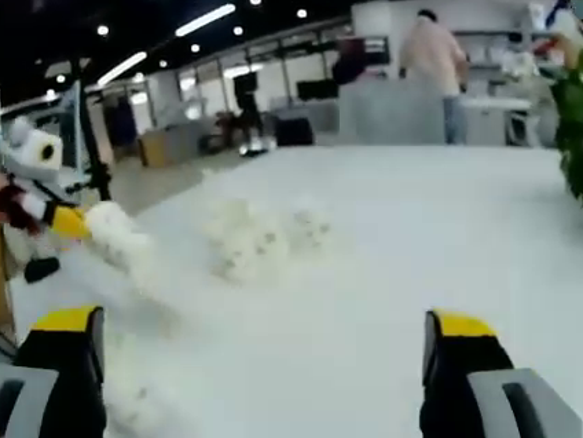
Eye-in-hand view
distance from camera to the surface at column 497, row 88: 3.47 metres
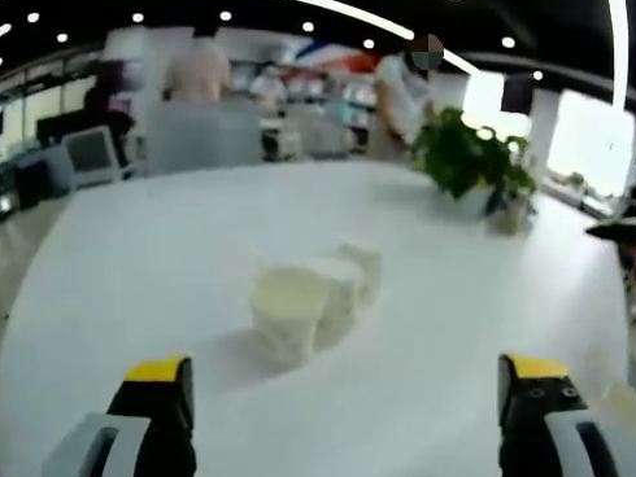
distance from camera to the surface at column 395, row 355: 0.28 metres
